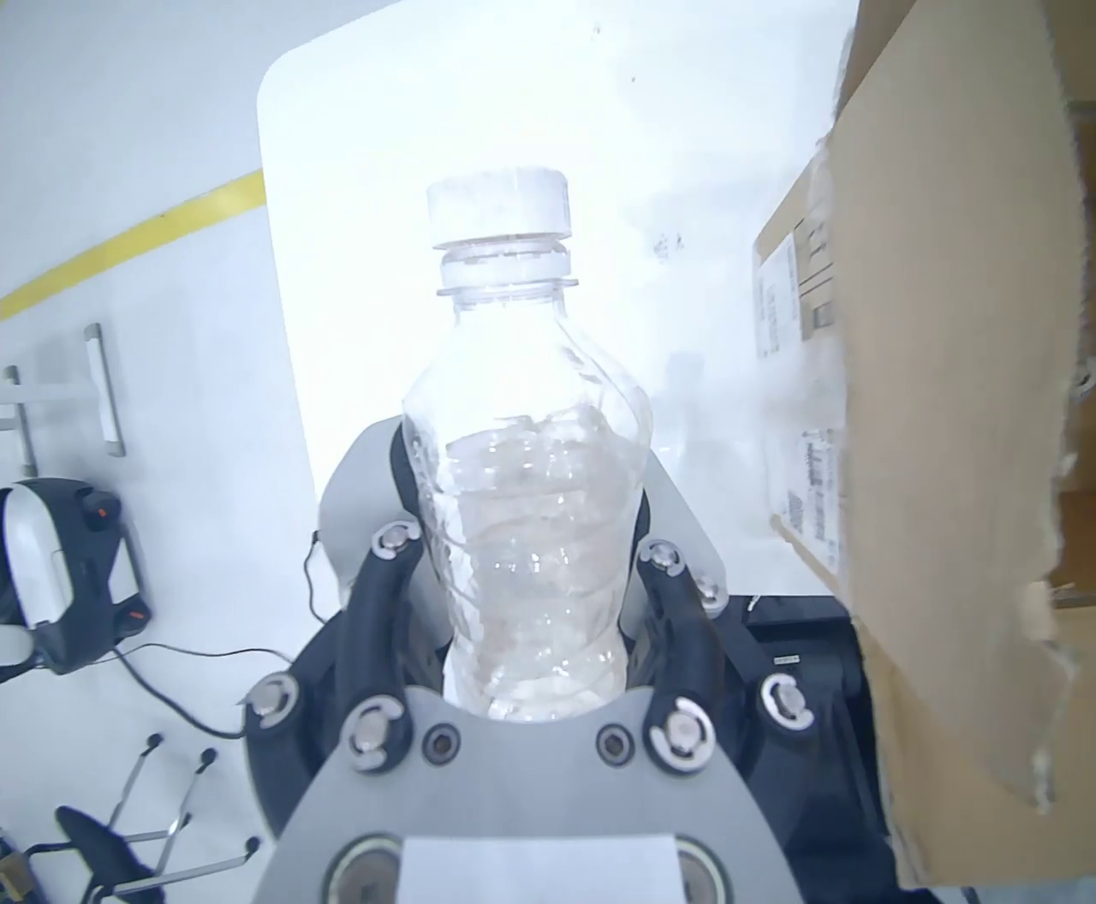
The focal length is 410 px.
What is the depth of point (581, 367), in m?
0.092
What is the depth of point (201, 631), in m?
1.406
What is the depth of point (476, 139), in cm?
37.0
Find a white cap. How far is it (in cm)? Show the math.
Pixel: (523, 199)
Endpoints: (429, 213), (567, 200)
Apparent size = sqrt((567 - 429)**2 + (213 - 200)**2) = 139 px
Physical size ~ 3.1 cm
Distance from the camera = focal length * physical size / apparent size = 410 * 3.1 / 139 = 9.1 cm
